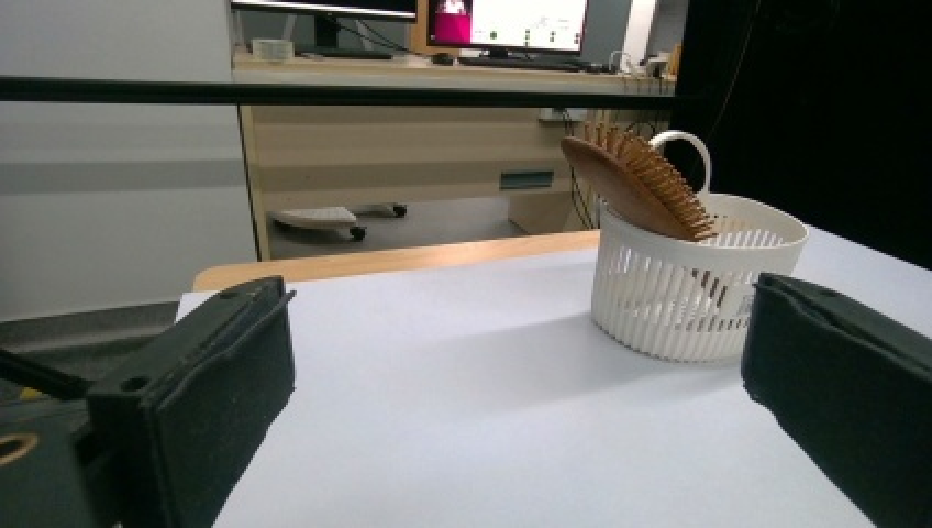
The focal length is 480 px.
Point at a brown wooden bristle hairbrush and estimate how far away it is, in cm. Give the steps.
Position in the image: (642, 185)
Edge pixels: (586, 132), (695, 240)
Size in pixels = sqrt((695 - 586)^2 + (240 - 132)^2) = 153 px
Actual size ≈ 10.6 cm
Distance from the camera = focal length * actual size / size in pixels = 480 * 10.6 / 153 = 33.3 cm
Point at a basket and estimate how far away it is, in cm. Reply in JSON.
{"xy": [673, 284], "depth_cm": 33.5}
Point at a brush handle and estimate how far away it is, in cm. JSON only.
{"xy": [673, 135], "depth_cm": 39.0}
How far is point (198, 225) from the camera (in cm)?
131.7
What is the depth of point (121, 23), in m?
1.06
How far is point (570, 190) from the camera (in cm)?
179.4
